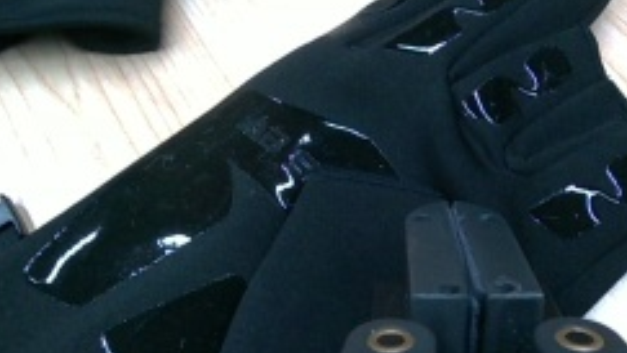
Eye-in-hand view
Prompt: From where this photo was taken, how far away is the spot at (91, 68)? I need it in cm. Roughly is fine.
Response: 17

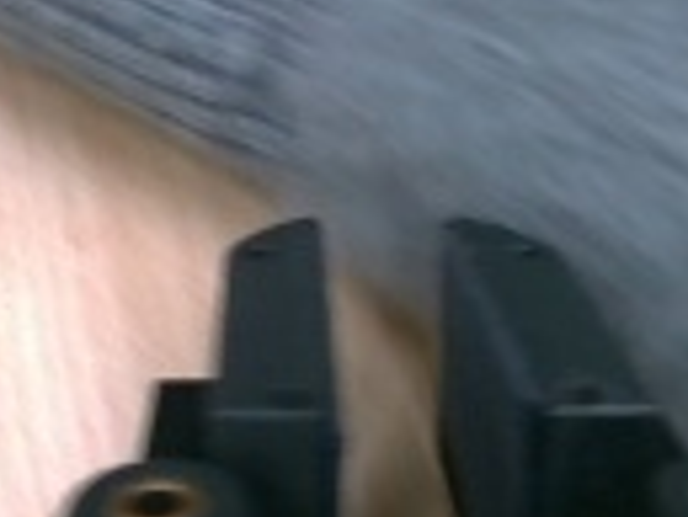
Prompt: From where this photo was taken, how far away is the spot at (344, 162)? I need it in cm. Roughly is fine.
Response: 11

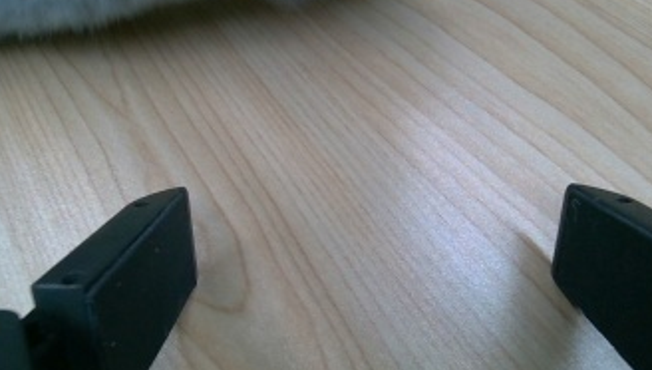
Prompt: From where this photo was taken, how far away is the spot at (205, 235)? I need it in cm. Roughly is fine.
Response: 11

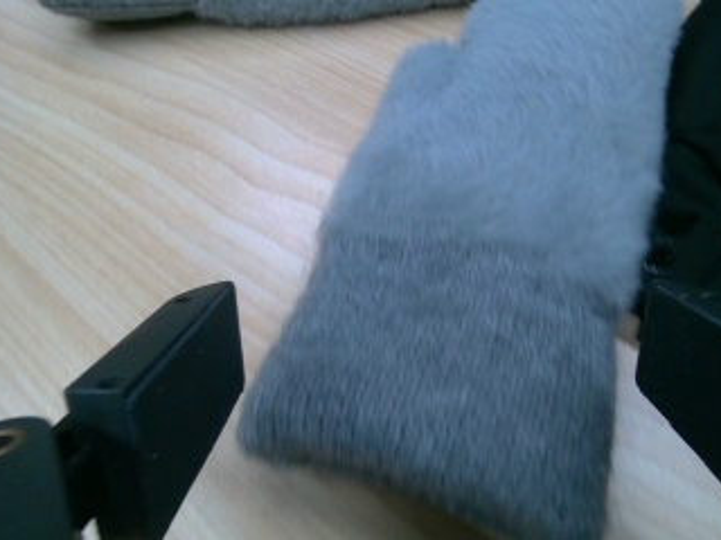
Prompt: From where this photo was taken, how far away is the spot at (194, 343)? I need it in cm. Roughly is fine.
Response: 8

